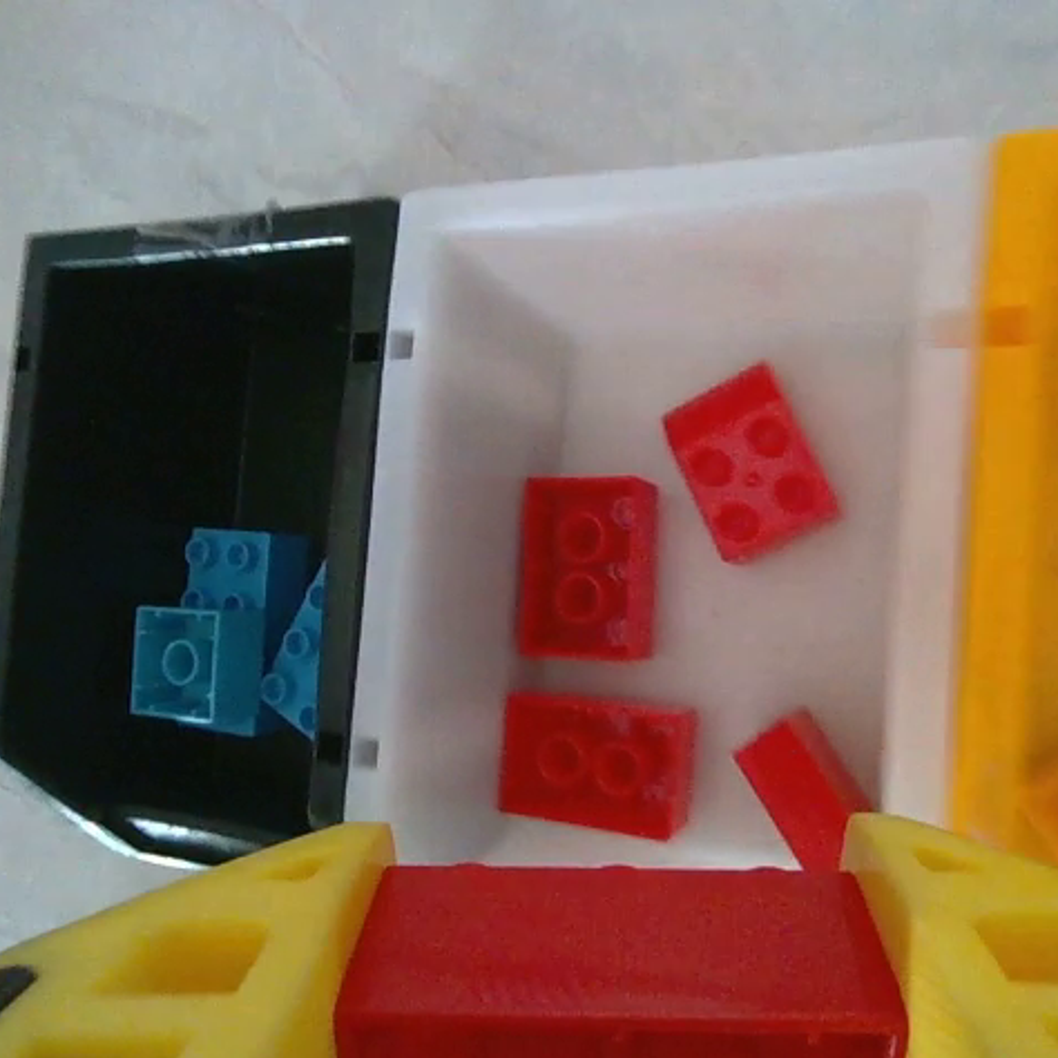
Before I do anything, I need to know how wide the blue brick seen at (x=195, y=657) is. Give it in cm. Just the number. 3.7
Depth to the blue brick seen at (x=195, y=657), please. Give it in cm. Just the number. 25.4
